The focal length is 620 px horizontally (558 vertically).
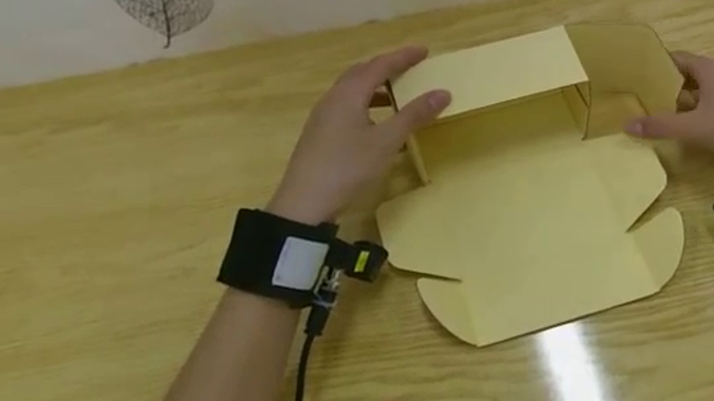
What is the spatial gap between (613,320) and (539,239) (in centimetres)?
9.1

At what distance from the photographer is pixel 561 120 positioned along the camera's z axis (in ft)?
1.73

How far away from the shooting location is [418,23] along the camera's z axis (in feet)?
2.02

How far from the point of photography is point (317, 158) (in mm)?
413

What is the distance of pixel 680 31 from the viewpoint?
0.54m

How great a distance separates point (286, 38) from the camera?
65.1 cm

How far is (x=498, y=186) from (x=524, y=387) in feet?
0.59

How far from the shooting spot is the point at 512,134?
53.4 centimetres

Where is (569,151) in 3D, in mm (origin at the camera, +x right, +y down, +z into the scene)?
(179, -47, 513)

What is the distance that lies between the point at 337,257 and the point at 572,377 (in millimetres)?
191

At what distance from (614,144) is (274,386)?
33.0cm

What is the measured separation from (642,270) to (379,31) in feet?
1.18

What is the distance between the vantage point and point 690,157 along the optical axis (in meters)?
0.48

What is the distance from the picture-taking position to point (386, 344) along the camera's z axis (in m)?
0.48

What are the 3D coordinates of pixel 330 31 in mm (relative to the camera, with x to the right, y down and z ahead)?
(-26, -185, 639)

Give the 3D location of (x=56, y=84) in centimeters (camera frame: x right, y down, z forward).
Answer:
(-27.4, -12.4, 68.5)

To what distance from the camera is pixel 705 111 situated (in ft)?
1.34
